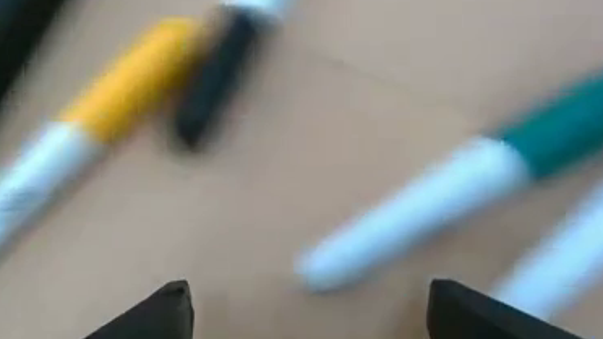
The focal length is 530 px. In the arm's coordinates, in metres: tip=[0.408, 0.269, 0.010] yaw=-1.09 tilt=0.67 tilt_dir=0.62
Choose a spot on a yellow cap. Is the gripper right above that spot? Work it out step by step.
Yellow cap: at (148, 72)
Going straight down, the gripper lands at: (308, 307)
Error right in the image ≈ -0.038 m
Error up in the image ≈ 0.058 m
Image right, in the arm's axes = (cos(yaw), sin(yaw)) = (cos(-1.09), sin(-1.09)) = (0.462, -0.887)
Image up, in the arm's axes = (-sin(yaw), cos(yaw)) = (0.887, 0.462)
Move = error right * image right + error up * image up = -0.038 * (0.462, -0.887) + 0.058 * (0.887, 0.462) = (0.034, 0.061) m
Target = tip + move = (0.408, 0.269) + (0.034, 0.061) = (0.442, 0.330) m
Length of the move = sqrt(0.034^2 + 0.061^2) = 0.070 m
Lined up (within 0.02 m)? 0.070 >= 0.02, so no
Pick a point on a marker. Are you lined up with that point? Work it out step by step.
Marker: at (508, 159)
Going straight down, the gripper lands at: (308, 307)
Error right in the image ≈ 0.046 m
Error up in the image ≈ 0.029 m
Image right, in the arm's axes = (cos(yaw), sin(yaw)) = (cos(-1.09), sin(-1.09)) = (0.462, -0.887)
Image up, in the arm's axes = (-sin(yaw), cos(yaw)) = (0.887, 0.462)
Move = error right * image right + error up * image up = 0.046 * (0.462, -0.887) + 0.029 * (0.887, 0.462) = (0.047, -0.027) m
Target = tip + move = (0.408, 0.269) + (0.047, -0.027) = (0.455, 0.242) m
Length of the move = sqrt(0.047^2 + (-0.027)^2) = 0.054 m
Lined up (within 0.02 m)? 0.054 >= 0.02, so no
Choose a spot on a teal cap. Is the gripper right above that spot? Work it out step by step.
Teal cap: at (581, 119)
Going straight down, the gripper lands at: (308, 307)
Error right in the image ≈ 0.061 m
Error up in the image ≈ 0.038 m
Image right, in the arm's axes = (cos(yaw), sin(yaw)) = (cos(-1.09), sin(-1.09)) = (0.462, -0.887)
Image up, in the arm's axes = (-sin(yaw), cos(yaw)) = (0.887, 0.462)
Move = error right * image right + error up * image up = 0.061 * (0.462, -0.887) + 0.038 * (0.887, 0.462) = (0.062, -0.037) m
Target = tip + move = (0.408, 0.269) + (0.062, -0.037) = (0.470, 0.232) m
Length of the move = sqrt(0.062^2 + (-0.037)^2) = 0.072 m
Lined up (within 0.02 m)? 0.072 >= 0.02, so no
